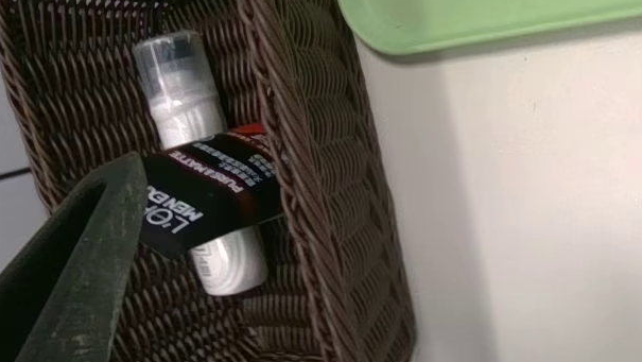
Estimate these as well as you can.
Is pixel [580, 319] or pixel [143, 310] the nearer one? pixel [580, 319]
From the camera's point of view, is pixel [588, 298] or pixel [398, 312] farther away? pixel [398, 312]
How far off is pixel [398, 312] from pixel [580, 319] (m)? Roughly is fine. 0.09 meters
Measure the straight-line distance from pixel [588, 298] to pixel [149, 140]. I need it in m. Roughly is fine. 0.27 meters
Say the depth of pixel [59, 57]. I need it in m. Roughly is fine. 0.39 meters
How far off is pixel [149, 140] from whoever took this picture (m)? Roughly is fine. 0.42 meters
